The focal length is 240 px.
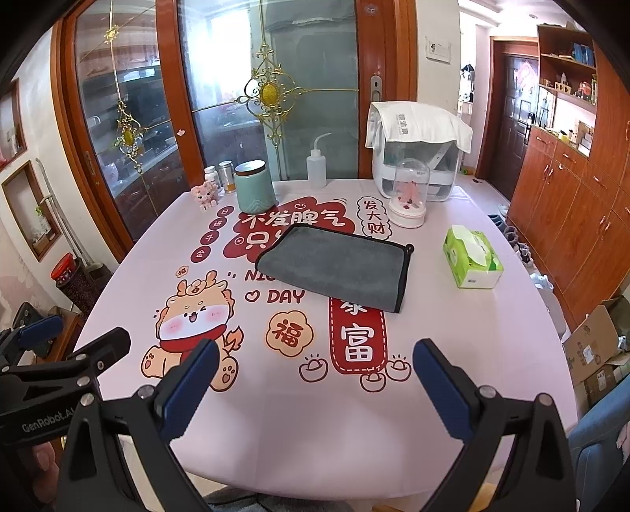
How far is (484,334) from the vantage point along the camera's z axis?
35.9cm

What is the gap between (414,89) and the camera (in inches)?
22.33

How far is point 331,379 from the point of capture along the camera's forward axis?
340 mm

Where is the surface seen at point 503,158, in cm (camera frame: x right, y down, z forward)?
(241.5, -144.0, 212.9)

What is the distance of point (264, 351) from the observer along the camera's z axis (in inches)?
14.93

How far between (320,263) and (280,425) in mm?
322

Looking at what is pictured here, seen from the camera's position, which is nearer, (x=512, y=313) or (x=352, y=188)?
(x=512, y=313)

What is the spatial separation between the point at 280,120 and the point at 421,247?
2.043ft

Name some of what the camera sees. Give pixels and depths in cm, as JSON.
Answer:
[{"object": "desk", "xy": [452, 334], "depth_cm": 37.2}]

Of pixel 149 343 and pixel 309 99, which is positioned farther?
pixel 309 99

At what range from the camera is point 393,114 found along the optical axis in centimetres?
52.0

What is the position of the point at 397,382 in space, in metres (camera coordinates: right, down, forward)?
(0.125, 0.170, 0.326)

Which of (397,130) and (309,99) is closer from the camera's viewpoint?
(397,130)

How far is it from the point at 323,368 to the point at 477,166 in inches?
139.09

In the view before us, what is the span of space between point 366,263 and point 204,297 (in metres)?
0.35

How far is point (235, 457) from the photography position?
0.830 feet

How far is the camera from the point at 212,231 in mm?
639

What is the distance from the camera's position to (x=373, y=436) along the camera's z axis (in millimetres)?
271
